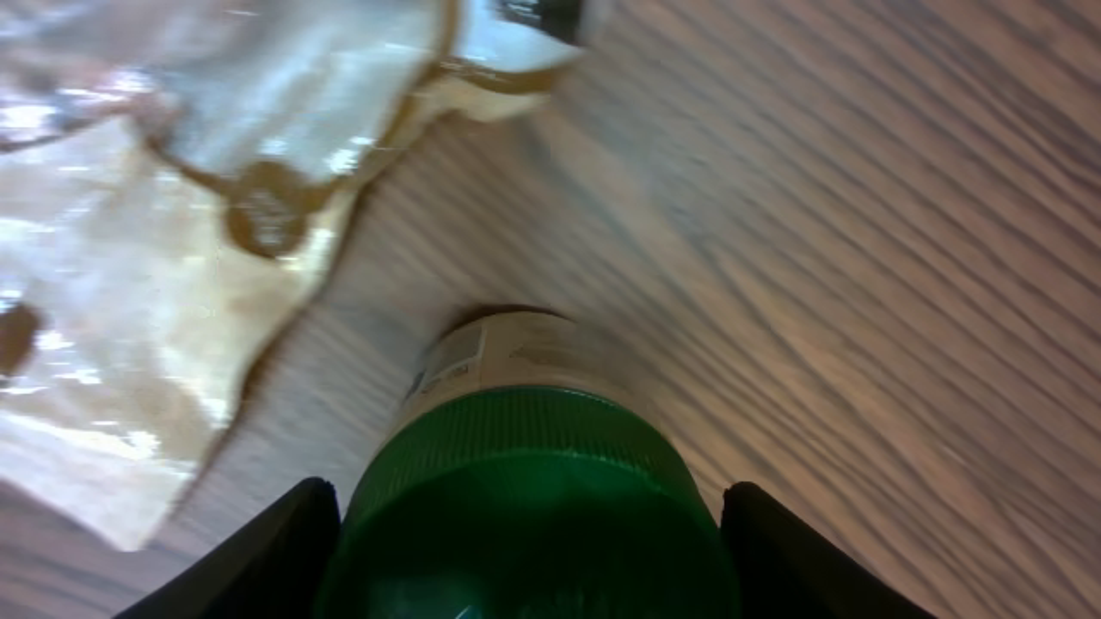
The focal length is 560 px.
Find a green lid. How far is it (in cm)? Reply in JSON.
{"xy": [528, 514], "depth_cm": 7.8}
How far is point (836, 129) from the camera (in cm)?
15.3
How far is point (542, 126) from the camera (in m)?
0.147
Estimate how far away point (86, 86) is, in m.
0.119
